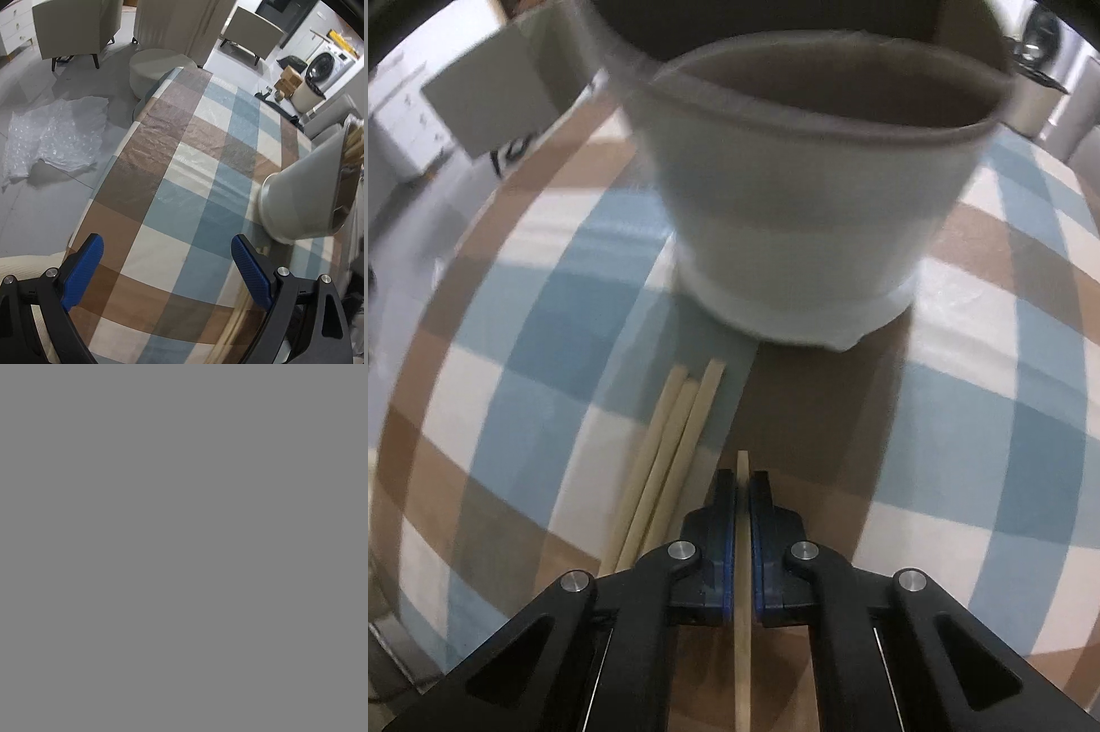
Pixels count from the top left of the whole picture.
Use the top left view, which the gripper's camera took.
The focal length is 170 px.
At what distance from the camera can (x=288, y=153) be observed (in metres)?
0.317

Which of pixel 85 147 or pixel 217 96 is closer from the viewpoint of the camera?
pixel 217 96

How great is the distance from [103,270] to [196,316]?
12.7 centimetres

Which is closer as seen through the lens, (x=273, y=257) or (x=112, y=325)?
(x=112, y=325)

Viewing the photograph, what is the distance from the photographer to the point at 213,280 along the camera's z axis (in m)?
0.188

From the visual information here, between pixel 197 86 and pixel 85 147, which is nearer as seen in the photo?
pixel 197 86

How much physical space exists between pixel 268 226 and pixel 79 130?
64.6 cm

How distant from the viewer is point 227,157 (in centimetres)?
25.7

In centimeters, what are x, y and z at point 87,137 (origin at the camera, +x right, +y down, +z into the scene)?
(-33.5, -16.7, 54.5)

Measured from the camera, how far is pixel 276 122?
0.341 metres

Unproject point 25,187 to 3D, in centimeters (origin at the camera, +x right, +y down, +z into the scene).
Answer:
(-54.8, 1.0, 42.5)

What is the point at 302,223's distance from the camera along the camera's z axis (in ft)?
0.534

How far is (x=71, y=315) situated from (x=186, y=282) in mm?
147

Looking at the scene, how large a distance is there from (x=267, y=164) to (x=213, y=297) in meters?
0.231

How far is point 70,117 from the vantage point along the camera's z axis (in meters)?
0.540

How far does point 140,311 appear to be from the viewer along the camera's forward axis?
0.494ft

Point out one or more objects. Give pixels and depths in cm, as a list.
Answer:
- holder (307, 193): 15.1 cm

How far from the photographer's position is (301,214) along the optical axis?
162 mm
